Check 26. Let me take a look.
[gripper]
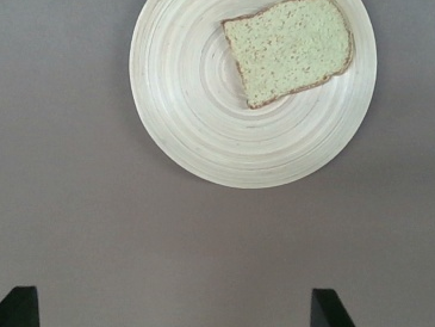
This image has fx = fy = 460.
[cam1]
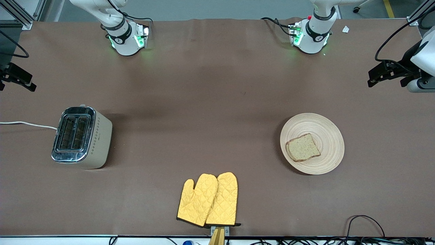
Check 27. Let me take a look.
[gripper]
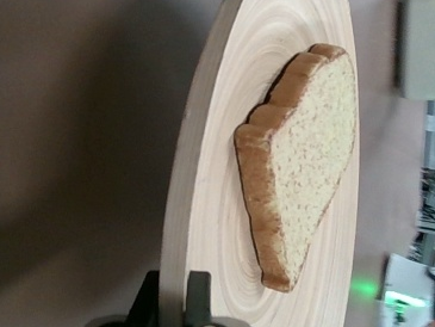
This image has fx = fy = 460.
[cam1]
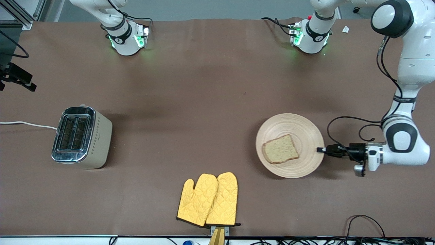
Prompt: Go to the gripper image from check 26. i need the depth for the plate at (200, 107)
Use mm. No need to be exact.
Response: 601 millimeters

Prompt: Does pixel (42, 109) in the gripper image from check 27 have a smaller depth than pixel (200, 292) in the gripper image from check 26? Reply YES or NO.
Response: YES

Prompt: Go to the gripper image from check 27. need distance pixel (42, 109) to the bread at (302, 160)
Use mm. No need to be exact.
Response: 141 millimeters

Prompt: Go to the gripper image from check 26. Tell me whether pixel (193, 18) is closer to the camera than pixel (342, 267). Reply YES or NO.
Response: YES

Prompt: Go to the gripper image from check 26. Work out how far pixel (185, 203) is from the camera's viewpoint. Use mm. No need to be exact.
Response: 646 millimeters

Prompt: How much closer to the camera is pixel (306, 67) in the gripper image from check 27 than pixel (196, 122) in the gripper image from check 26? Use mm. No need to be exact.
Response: 340 millimeters

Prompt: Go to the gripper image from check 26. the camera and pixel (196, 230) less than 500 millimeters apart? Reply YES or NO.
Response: NO

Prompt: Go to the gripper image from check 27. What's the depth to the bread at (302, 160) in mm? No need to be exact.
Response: 262 millimeters

